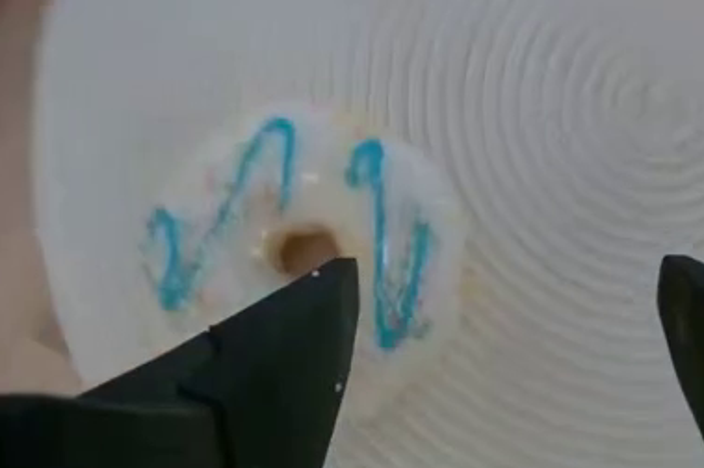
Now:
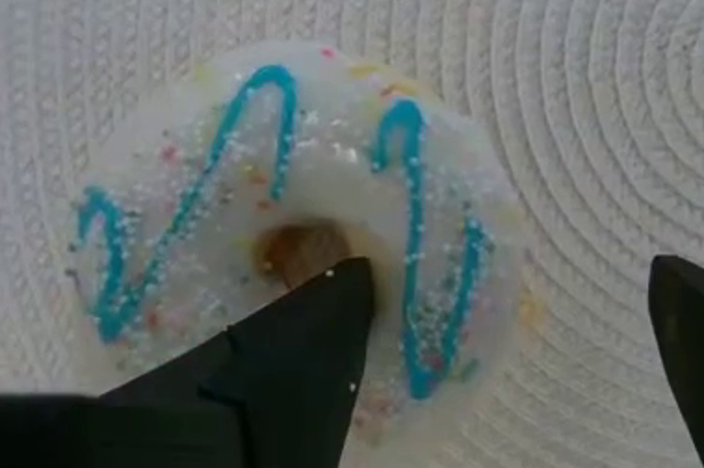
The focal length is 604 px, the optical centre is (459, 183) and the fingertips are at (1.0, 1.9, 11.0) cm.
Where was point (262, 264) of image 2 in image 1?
[275, 256]
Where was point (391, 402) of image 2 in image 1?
[367, 353]
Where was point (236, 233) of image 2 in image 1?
[256, 234]
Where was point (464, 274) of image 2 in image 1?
[416, 258]
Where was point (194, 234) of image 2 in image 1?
[226, 236]
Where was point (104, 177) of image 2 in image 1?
[166, 197]
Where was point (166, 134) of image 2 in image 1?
[207, 166]
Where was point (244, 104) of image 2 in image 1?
[258, 145]
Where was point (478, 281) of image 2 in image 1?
[427, 263]
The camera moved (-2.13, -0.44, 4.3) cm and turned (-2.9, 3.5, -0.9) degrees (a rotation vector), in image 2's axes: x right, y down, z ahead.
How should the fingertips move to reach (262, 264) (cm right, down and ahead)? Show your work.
Same point in image 1: (275, 256)
Lens distortion: small
With the camera's turn undone = (275, 256) rotated by (2.9, -3.5, 0.9) degrees = (234, 223)
Disparity in y = 223 - 264 = -41 px
Pixels from centre = 223 - 183 = 40 px
Depth = (focal length * move down - pixels from centre * move ahead) / disparity = (604 * (-0.44) - 40 * 4.3) / (-41) = (-265.76 - 172) / (-41) = -437.76 / (-41) = 10.7 cm
Right of the camera = (x - centre x) * depth / focal length = (262 - 459) * 10.7 / 604 = -3.5 cm
Down from the camera = (y - centre y) * depth / focal length = (264 - 183) * 10.7 / 604 = 1.4 cm
From the fingertips = (right, down, depth) - fingertips = (-3.5, 1.4, 10.7) - (1.0, 1.9, 11.0) = (-4.5, -0.5, -0.3) cm
If I closed now, would that point be between the fingertips? maybe
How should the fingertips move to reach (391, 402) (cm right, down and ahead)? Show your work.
Same point in image 1: (367, 353)
Lens distortion: small
With the camera's turn undone = (367, 353) rotated by (2.9, -3.5, 0.9) degrees = (328, 320)
Disparity in y = 320 - 402 = -82 px
Pixels from centre = 320 - 183 = 137 px
Depth = (focal length * move down - pixels from centre * move ahead) / disparity = (604 * (-0.44) - 137 * 4.3) / (-82) = (-265.76 - 589.1) / (-82) = -854.86 / (-82) = 10.4 cm
Right of the camera = (x - centre x) * depth / focal length = (391 - 459) * 10.4 / 604 = -1.2 cm
Down from the camera = (y - centre y) * depth / focal length = (402 - 183) * 10.4 / 604 = 3.8 cm
From the fingertips = (right, down, depth) - fingertips = (-1.2, 3.8, 10.4) - (1.0, 1.9, 11.0) = (-2.2, 1.9, -0.6) cm
If I closed now, would that point be between the fingertips? maybe
